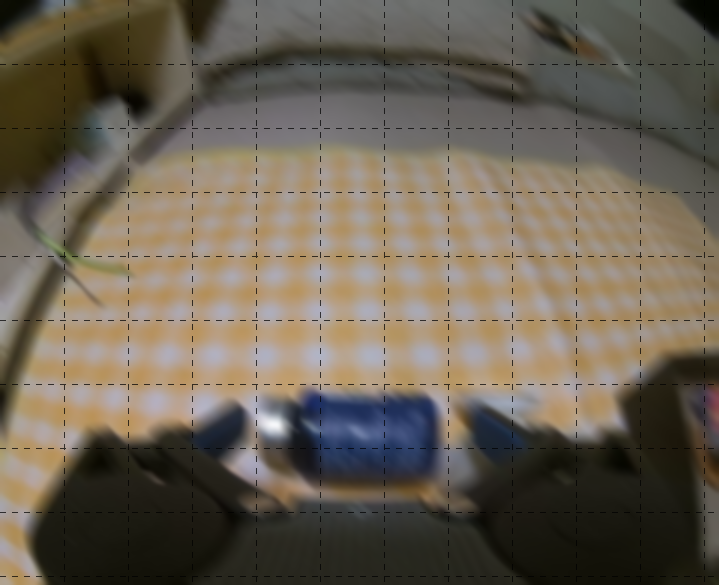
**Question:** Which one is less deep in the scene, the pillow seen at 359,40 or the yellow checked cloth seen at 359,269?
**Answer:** yellow checked cloth

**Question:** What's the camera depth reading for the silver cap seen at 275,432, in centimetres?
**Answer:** 16.3

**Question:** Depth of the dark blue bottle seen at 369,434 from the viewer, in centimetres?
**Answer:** 15.8

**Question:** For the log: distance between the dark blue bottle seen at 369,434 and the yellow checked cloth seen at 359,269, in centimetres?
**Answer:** 16.4

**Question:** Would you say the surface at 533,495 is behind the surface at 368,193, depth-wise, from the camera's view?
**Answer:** no

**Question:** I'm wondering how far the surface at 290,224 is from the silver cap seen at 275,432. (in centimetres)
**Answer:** 22.0

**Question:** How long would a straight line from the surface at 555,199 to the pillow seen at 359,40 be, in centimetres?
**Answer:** 47.7

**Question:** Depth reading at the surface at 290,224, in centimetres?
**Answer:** 31.7

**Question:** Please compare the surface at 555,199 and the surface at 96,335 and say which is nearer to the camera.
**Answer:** surface at 96,335

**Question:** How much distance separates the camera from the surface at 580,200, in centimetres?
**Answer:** 35.6

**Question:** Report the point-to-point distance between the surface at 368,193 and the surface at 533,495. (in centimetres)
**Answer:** 34.7

